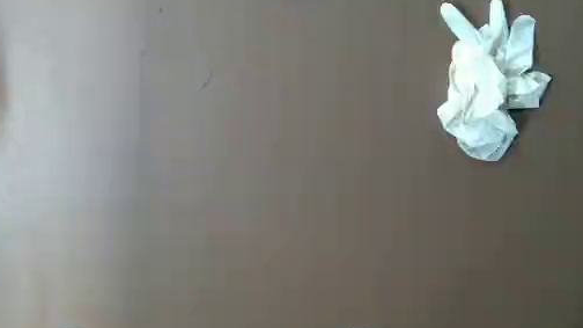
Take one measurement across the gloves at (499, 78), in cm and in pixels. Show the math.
True size ≈ 11.8 cm
Opposite edges: (447, 77), (550, 80)
Size in the image = √((550 - 447)² + (80 - 77)²) = 103 px
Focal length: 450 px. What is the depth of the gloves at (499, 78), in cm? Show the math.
Distance from the camera = focal length · true size / size in the image = 450 · 11.8 / 103 = 51.6 cm
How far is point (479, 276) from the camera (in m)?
0.599
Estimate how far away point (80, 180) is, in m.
0.599
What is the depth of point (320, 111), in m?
0.554
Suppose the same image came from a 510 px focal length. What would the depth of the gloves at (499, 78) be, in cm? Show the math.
Distance from the camera = focal length · true size / size in the image = 510 · 11.8 / 103 = 58.4 cm
